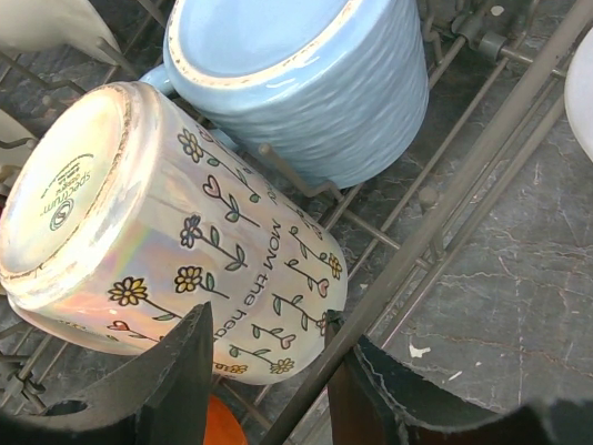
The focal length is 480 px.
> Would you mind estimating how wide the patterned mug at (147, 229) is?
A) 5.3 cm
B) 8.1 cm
B
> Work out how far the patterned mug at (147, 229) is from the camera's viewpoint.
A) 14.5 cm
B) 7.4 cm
A
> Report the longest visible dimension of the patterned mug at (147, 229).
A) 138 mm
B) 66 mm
A
